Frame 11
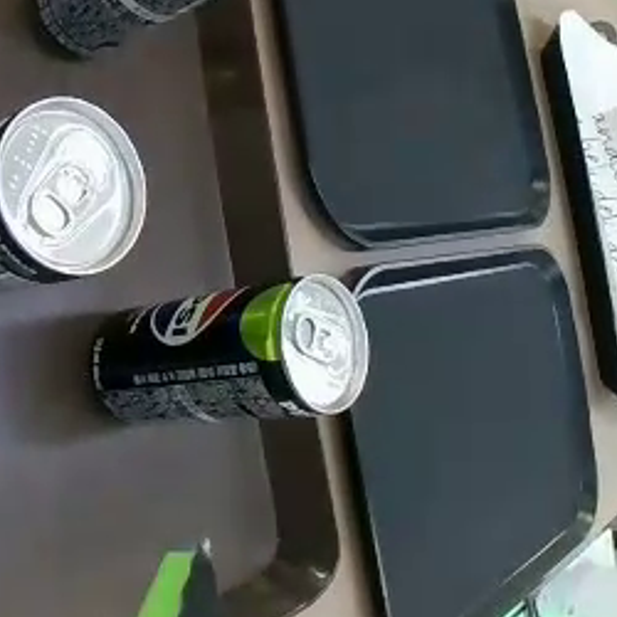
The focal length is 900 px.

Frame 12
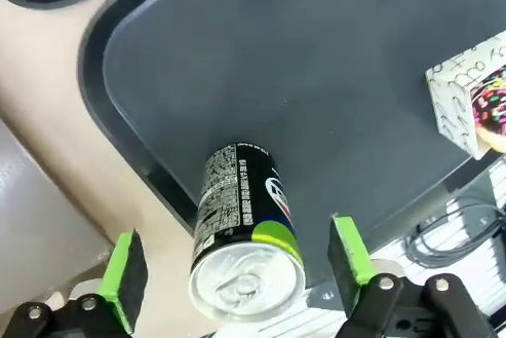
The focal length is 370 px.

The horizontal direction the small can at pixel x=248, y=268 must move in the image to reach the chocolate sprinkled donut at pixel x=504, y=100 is right.
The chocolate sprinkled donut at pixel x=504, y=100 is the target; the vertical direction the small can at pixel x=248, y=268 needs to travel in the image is up.
